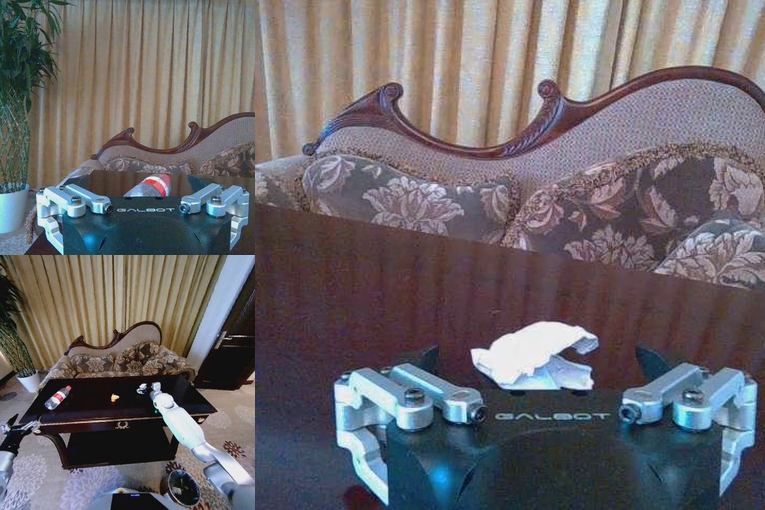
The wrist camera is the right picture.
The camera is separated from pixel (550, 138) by 1.47 meters.
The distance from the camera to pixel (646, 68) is 1.83 meters.
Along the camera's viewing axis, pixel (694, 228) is 1.17 meters out.
